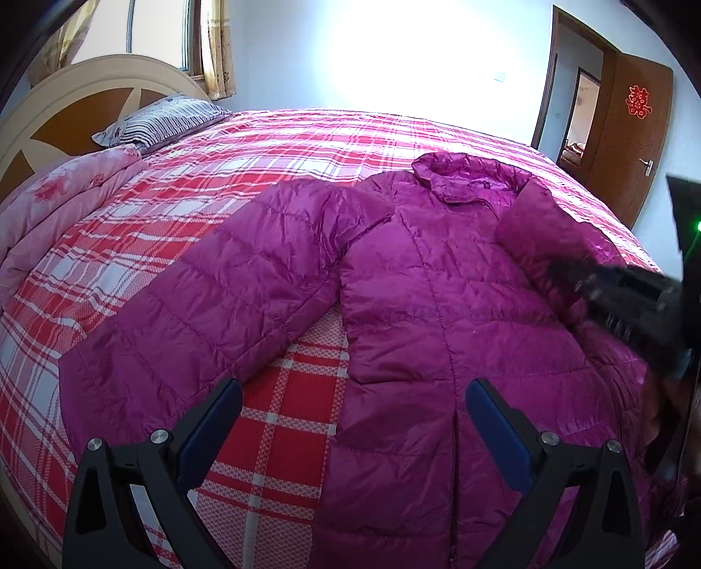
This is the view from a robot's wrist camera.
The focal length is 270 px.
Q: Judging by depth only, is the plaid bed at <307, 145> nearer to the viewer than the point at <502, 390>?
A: nope
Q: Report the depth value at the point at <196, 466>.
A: about 0.062 metres
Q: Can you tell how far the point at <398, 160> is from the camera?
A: about 0.477 metres
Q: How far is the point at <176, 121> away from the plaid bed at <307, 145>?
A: about 0.693 metres
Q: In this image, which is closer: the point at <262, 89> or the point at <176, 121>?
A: the point at <176, 121>
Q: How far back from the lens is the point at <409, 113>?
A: about 1.678 metres
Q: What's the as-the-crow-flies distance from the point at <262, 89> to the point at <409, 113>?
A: about 1.195 metres
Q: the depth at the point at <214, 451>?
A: about 0.075 metres
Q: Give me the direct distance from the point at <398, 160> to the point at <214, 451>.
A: about 0.539 metres
